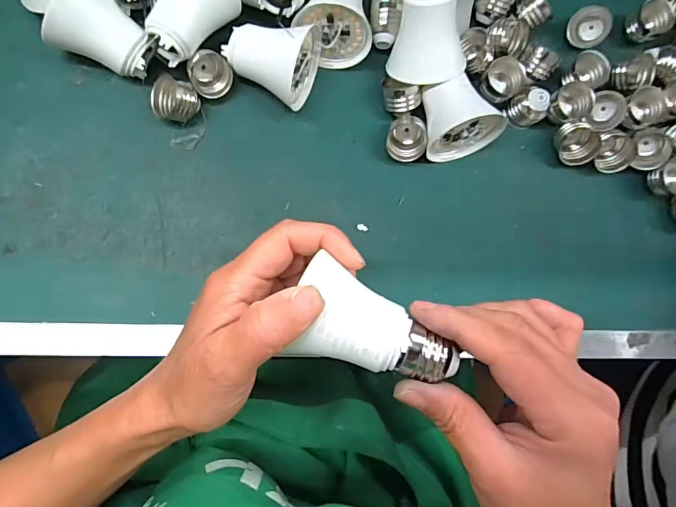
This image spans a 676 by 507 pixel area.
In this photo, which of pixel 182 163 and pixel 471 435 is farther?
pixel 182 163

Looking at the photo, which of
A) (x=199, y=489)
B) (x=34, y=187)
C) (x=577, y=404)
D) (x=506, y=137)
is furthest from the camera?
(x=506, y=137)

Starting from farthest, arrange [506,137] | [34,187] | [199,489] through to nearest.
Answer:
[506,137]
[34,187]
[199,489]

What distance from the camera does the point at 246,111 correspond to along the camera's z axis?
1.007 ft

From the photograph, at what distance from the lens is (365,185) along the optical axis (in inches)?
12.61

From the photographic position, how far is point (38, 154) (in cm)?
28.2

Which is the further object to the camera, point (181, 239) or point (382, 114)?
point (382, 114)

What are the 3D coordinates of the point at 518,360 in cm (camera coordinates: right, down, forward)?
(7.1, 4.3, 18.6)

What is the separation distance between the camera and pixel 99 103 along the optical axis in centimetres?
29.1

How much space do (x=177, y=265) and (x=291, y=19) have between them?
0.574 feet

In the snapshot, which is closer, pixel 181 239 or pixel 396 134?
pixel 181 239

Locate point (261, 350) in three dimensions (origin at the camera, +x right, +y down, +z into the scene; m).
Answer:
(-0.031, 0.039, 0.178)

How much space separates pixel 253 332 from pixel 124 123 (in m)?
0.20

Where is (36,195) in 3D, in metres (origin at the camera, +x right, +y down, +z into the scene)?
(-0.196, -0.038, 0.278)

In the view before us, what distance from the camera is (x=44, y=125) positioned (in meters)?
0.28

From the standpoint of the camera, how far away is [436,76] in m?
0.30

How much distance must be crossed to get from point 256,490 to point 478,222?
228 mm

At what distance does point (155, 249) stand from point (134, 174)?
0.05 m

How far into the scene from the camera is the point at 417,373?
0.20 meters

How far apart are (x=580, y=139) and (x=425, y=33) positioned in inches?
5.54

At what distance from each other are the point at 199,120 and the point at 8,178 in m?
0.13

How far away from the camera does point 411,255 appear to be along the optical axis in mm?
322

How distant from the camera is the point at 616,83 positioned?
353mm
